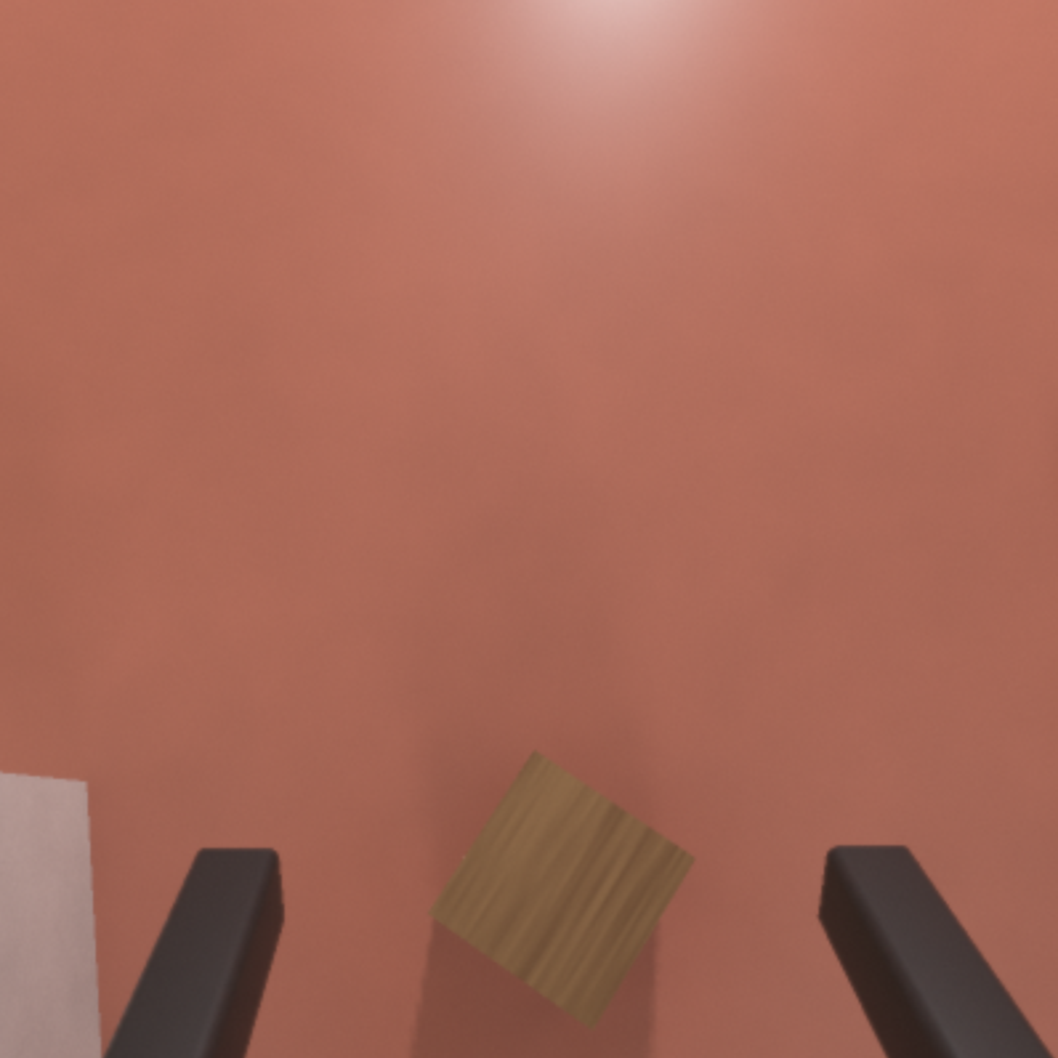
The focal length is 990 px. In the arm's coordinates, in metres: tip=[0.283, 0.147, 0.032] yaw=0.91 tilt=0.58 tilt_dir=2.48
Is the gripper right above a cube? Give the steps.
Cube: pixel (562, 889)
Where the gripper would land: (544, 880)
Error right in the picture ≈ 0.003 m
Error up in the picture ≈ -0.002 m
Picture right, in the arm's axes = (cos(yaw), sin(yaw)) = (cos(0.91), sin(0.91)) = (0.614, 0.790)
Picture up, in the arm's axes = (-sin(yaw), cos(yaw)) = (-0.790, 0.614)
Move = error right × picture right + error up × picture up = 0.003 × (0.614, 0.790) + (-0.002) × (-0.790, 0.614) = (0.003, 0.001) m
New position = tip + move = (0.283, 0.147) + (0.003, 0.001) = (0.286, 0.148) m
Length of the move = √(0.003² + 0.001²) = 0.003 m
Lined up (within 0.02 m)? 0.003 < 0.02, so yes
